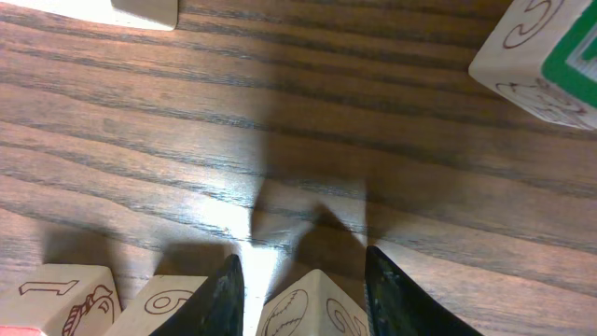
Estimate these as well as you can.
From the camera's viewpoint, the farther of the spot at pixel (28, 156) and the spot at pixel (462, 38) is the spot at pixel (28, 156).
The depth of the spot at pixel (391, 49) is 3.4 in.
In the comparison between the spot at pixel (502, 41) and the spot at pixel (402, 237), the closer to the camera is the spot at pixel (502, 41).
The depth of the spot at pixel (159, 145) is 3.9 in.
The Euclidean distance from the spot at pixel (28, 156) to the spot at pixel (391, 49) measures 4.9 in.
